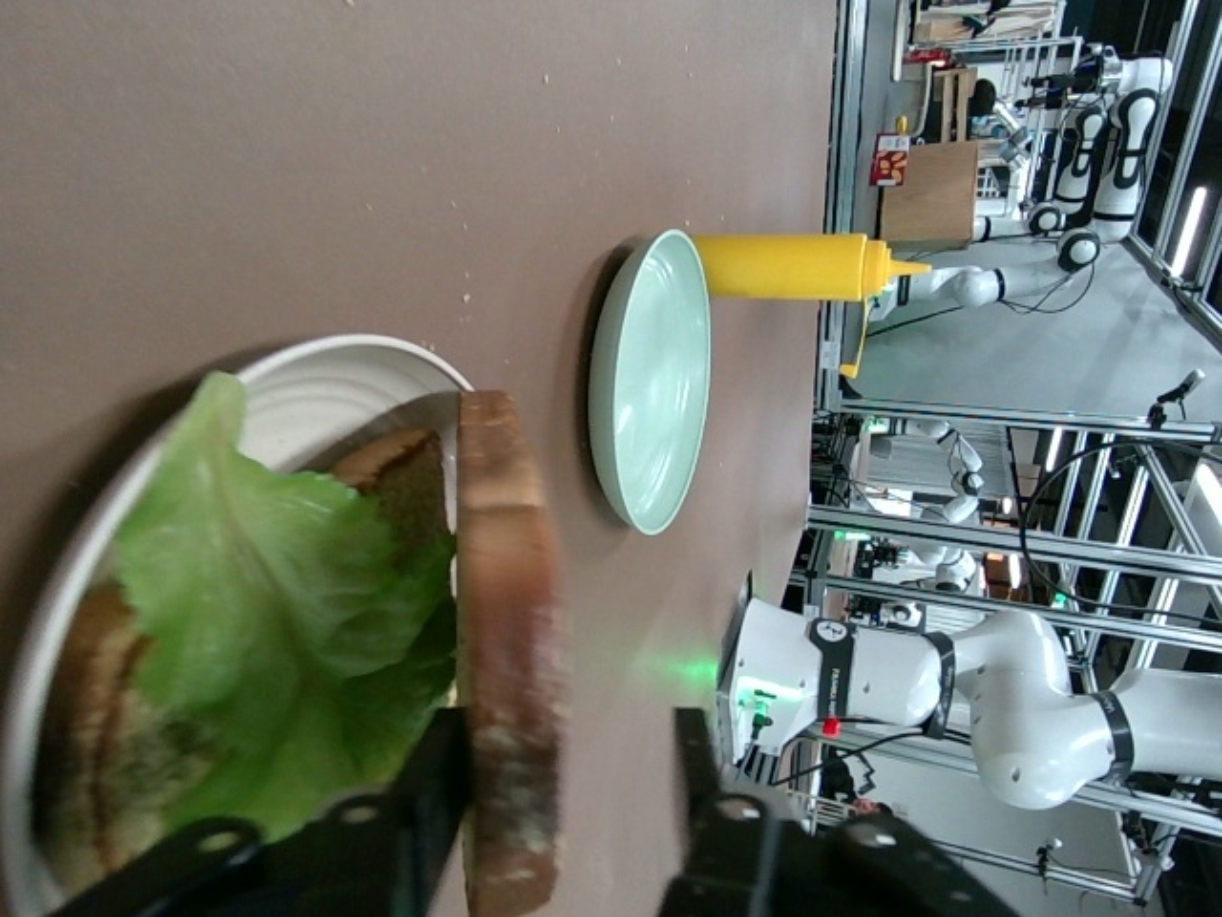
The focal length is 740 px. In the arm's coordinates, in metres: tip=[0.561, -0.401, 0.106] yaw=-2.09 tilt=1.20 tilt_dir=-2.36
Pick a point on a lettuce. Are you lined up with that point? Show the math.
Lettuce: pixel (287, 612)
Going straight down, the gripper lands at: (312, 677)
Gap right in the image ≈ 0.000 m
Gap up in the image ≈ 0.018 m
Image right, in the arm's axes = (cos(yaw), sin(yaw)) = (cos(-2.09), sin(-2.09)) = (-0.496, -0.868)
Image up, in the arm's axes = (-sin(yaw), cos(yaw)) = (0.868, -0.496)
Move = gap right × image right + gap up × image up = 0.000 × (-0.496, -0.868) + 0.018 × (0.868, -0.496) = (0.016, -0.009) m
New position = tip + move = (0.561, -0.401) + (0.016, -0.009) = (0.577, -0.410) m
Length of the move = √(0.016² + (-0.009)²) = 0.018 m
Lined up (within 0.02 m)? 0.018 < 0.02, so yes
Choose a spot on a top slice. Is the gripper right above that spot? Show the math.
Top slice: pixel (506, 631)
Going straight down, the gripper lands at: (312, 677)
Gap right in the image ≈ -0.012 m (measured parallel to the ground, though from here the point appears right of the landing spot)
Gap up in the image ≈ 0.036 m
Image right, in the arm's axes = (cos(yaw), sin(yaw)) = (cos(-2.09), sin(-2.09)) = (-0.496, -0.868)
Image up, in the arm's axes = (-sin(yaw), cos(yaw)) = (0.868, -0.496)
Move = gap right × image right + gap up × image up = -0.012 × (-0.496, -0.868) + 0.036 × (0.868, -0.496) = (0.037, -0.007) m
New position = tip + move = (0.561, -0.401) + (0.037, -0.007) = (0.598, -0.408) m
Length of the move = √(0.037² + (-0.007)²) = 0.038 m
Lined up (within 0.02 m)? 0.038 ≥ 0.02, so no
